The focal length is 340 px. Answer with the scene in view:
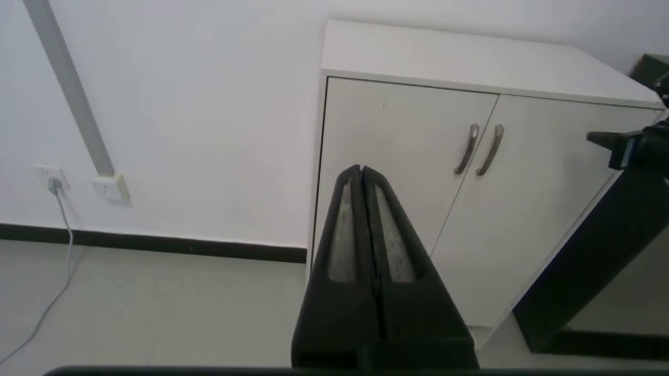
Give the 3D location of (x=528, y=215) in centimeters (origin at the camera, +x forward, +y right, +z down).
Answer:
(56.4, 32.6, 4.0)

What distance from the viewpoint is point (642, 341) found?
0.881 meters

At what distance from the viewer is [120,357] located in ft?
2.580

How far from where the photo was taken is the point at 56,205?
92.0 cm

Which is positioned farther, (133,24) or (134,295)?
(134,295)

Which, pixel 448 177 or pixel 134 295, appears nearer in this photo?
pixel 448 177

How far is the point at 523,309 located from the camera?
2.987ft

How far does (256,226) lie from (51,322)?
1.784 ft

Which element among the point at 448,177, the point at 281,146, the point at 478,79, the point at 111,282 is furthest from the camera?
the point at 111,282

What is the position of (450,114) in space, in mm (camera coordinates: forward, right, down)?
(445, 154, -101)

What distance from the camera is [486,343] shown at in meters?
0.881

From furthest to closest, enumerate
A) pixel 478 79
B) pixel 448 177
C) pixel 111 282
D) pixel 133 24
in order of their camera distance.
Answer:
1. pixel 111 282
2. pixel 133 24
3. pixel 448 177
4. pixel 478 79

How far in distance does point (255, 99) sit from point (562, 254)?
769 mm

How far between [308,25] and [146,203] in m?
0.622

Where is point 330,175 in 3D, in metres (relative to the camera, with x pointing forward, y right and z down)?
(0.502, -0.001, -0.023)

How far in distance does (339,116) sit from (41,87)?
67.1 cm

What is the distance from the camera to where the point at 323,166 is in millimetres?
492

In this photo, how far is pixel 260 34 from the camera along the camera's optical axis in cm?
62.8

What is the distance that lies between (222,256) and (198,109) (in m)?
0.472

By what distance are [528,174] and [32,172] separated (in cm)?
109.2

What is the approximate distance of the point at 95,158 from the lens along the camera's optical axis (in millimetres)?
791

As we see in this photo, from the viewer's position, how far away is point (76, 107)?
70.9 cm
